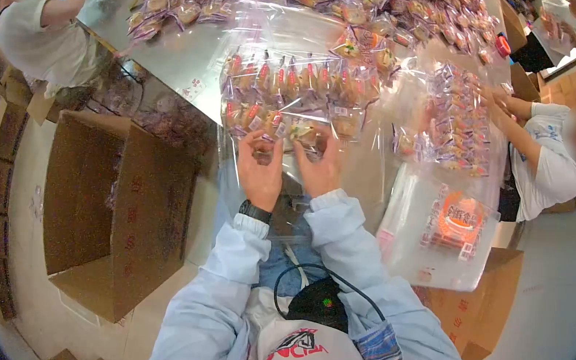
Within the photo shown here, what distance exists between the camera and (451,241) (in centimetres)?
45.3

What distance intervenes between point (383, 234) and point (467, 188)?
31.0 cm

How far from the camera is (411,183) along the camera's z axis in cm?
45.4

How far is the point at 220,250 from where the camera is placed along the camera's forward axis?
34.1cm

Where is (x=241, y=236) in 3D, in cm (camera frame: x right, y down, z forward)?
(-7.3, 8.9, 34.3)

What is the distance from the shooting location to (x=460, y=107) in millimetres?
445

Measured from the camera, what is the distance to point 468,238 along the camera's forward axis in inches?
17.94

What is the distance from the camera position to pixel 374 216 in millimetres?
476

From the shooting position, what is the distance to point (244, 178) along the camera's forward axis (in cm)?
38.4

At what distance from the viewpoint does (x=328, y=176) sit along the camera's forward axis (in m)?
0.406

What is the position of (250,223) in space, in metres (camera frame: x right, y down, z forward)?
(-0.062, 0.072, 0.369)

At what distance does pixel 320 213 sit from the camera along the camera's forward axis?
38.9 centimetres

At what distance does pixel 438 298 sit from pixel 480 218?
0.482 meters

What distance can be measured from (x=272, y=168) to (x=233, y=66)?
21.5 centimetres

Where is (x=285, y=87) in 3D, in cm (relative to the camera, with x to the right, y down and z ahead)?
(-0.5, -18.0, 41.4)

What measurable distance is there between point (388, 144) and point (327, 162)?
0.613 feet

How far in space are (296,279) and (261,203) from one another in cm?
21.0
